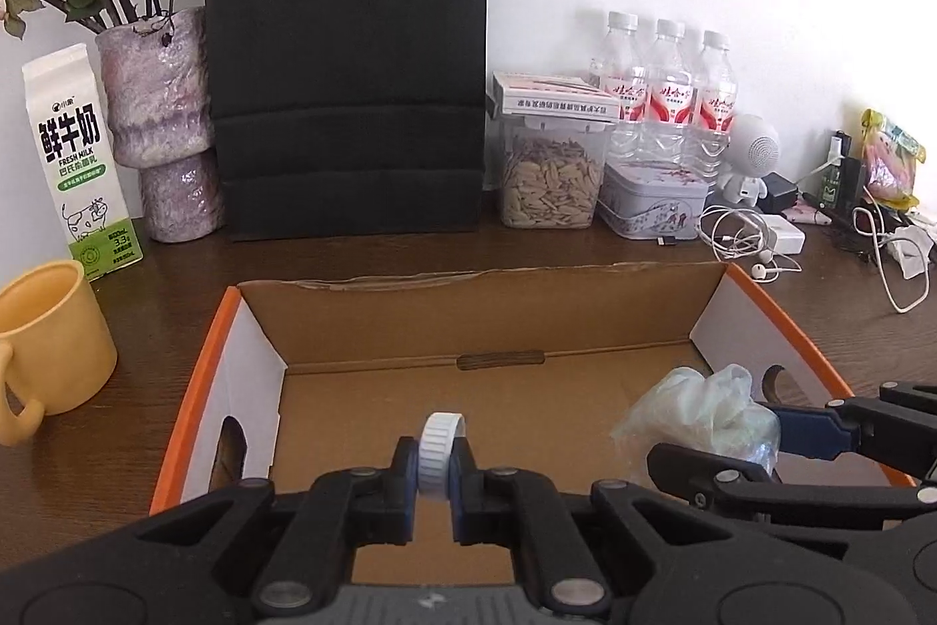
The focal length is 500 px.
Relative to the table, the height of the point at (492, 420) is zero centimetres.
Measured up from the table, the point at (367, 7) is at twenty-two centimetres.
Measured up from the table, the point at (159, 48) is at twenty-one centimetres.
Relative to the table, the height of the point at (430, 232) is zero centimetres.
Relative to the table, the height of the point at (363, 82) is fifteen centimetres.
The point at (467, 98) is thirteen centimetres above the table.
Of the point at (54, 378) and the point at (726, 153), the point at (54, 378) is lower.
